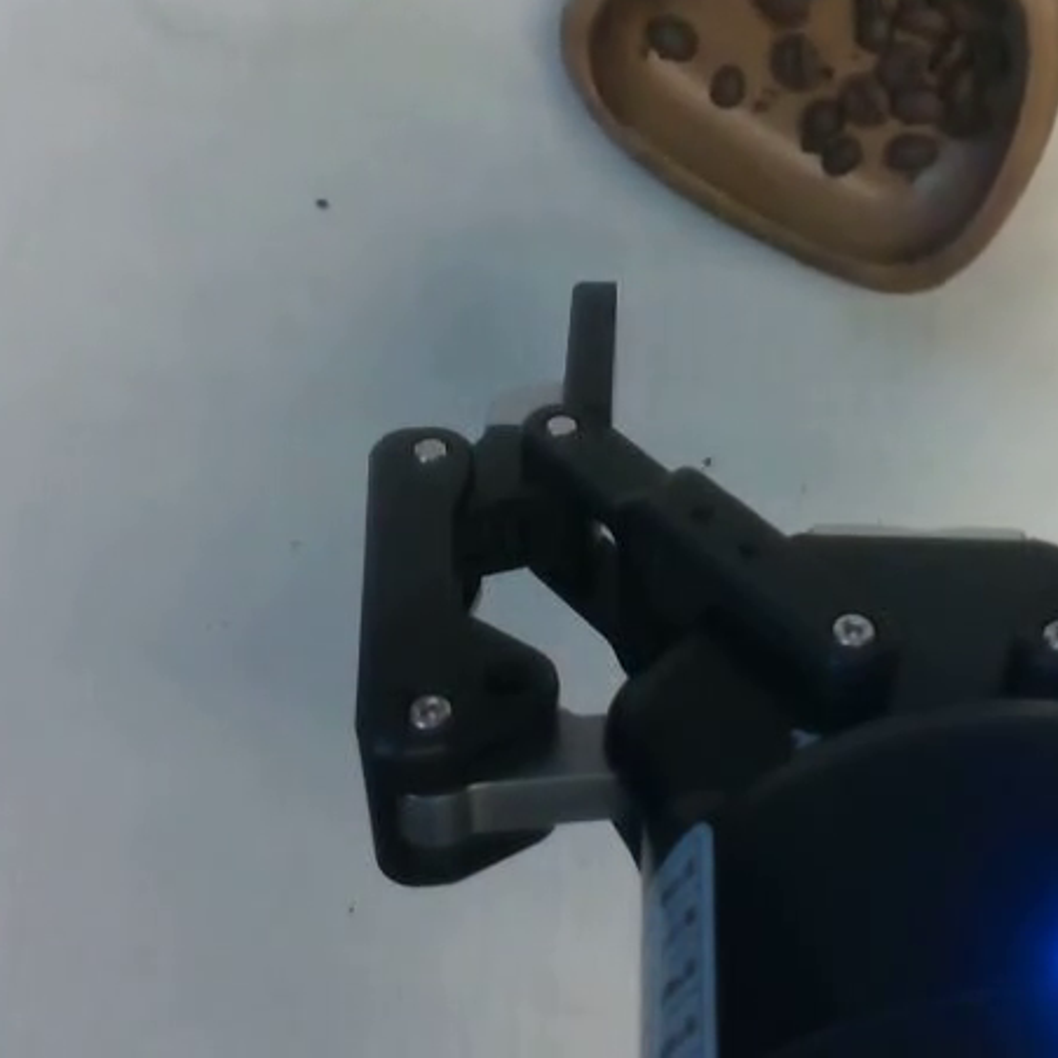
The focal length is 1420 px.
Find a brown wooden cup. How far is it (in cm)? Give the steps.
Position in the image: (824, 99)
Edges: (592, 111), (1054, 111)
Size in the image = 1054 - 592 = 462 px
Physical size ≈ 8.9 cm
Depth = focal length × physical size / size in the image = 1420 × 8.9 / 462 = 27.4 cm
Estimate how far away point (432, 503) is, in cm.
17.1
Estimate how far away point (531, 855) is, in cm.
44.7
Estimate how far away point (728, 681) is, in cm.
14.3
